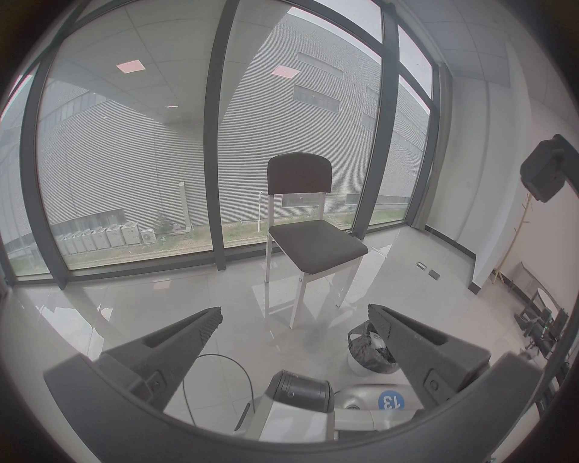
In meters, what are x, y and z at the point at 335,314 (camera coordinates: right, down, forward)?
(0.277, 0.487, 0.842)

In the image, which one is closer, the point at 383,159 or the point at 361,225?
the point at 383,159

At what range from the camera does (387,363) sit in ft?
1.278

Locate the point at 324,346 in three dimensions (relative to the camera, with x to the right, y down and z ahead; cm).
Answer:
(17.7, 56.9, 66.3)

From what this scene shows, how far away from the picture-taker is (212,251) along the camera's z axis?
110.4 centimetres

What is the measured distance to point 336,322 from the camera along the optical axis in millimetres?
790

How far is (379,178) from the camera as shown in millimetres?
1375

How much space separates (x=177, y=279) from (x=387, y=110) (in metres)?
2.248

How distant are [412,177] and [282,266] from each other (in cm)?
238.0

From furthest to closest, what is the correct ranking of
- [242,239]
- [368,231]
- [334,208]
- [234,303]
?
[368,231] > [334,208] > [242,239] > [234,303]

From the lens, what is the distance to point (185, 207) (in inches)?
35.60

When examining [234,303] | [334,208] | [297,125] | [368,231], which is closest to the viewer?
[234,303]

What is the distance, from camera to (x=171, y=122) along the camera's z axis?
62.6 cm

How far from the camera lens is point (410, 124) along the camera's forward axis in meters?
1.433

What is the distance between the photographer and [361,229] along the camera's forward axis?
165.7 cm

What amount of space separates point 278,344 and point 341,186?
1.371 m

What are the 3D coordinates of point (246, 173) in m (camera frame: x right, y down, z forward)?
(-0.287, -0.397, 0.999)

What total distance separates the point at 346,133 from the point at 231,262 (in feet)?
4.739

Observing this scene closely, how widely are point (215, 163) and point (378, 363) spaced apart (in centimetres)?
114.0

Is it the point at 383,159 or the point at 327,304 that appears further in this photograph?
the point at 383,159

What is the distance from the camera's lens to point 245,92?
73.6 cm

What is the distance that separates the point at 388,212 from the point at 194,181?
2346 mm
